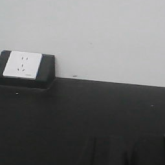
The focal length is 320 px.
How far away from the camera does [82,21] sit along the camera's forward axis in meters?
0.848

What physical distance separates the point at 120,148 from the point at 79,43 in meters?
0.779

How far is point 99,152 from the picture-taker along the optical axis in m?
0.104

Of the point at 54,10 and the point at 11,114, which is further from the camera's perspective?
the point at 54,10

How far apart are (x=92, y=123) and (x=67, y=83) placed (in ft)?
0.716

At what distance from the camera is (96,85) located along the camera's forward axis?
0.878m

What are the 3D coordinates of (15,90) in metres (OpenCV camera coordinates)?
(-0.166, 0.021, 0.835)

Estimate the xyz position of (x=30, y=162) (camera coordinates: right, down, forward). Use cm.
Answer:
(-8.8, 13.8, 57.2)

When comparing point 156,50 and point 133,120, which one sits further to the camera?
point 156,50

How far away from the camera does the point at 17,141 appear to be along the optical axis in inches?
24.84

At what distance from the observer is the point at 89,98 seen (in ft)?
2.641

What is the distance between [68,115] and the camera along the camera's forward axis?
0.726 meters

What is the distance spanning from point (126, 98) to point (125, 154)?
28.11 inches

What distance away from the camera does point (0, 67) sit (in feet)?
2.864

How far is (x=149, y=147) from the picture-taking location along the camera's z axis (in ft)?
0.345

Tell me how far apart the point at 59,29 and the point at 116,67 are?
7.23 inches
